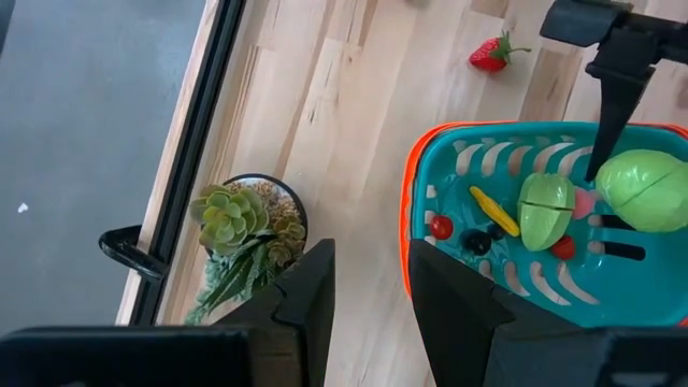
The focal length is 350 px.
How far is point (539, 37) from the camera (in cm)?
36.3
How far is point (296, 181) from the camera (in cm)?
38.1
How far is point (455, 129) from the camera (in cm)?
27.7
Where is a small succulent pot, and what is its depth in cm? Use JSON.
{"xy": [245, 230], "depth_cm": 30.6}
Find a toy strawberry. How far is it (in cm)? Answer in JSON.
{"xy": [491, 54], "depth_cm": 34.0}
